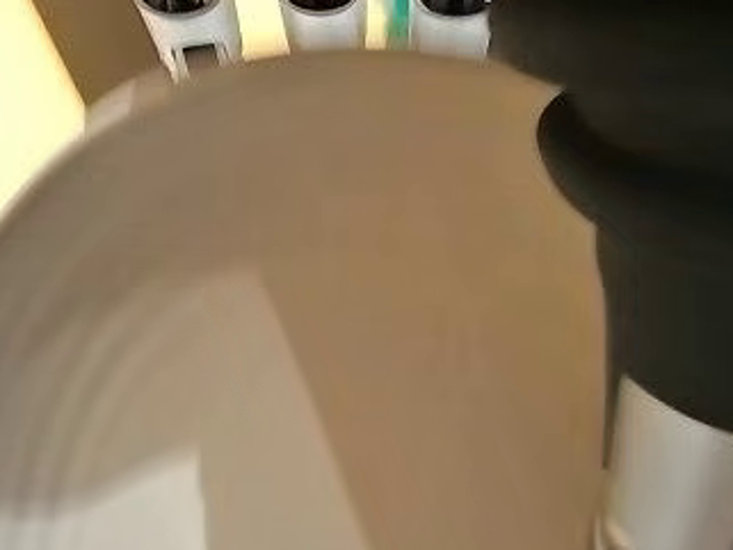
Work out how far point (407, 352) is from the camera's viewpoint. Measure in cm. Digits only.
13.8

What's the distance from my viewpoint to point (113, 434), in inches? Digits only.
5.6

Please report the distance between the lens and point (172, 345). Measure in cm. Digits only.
14.6

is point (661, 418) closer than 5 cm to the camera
no

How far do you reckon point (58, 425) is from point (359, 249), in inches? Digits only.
2.7

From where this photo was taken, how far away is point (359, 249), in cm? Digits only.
14.0

